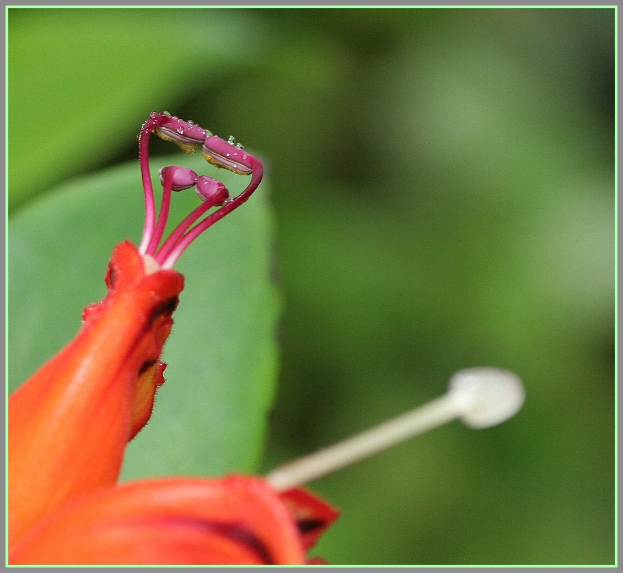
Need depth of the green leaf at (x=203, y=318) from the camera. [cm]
8.9
